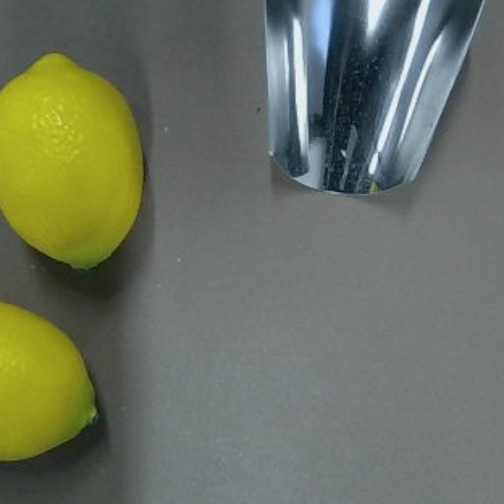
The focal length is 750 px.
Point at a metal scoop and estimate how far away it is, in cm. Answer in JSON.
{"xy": [375, 26], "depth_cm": 33.8}
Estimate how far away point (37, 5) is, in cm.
35.8
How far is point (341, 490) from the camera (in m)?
0.380
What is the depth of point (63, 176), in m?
0.301
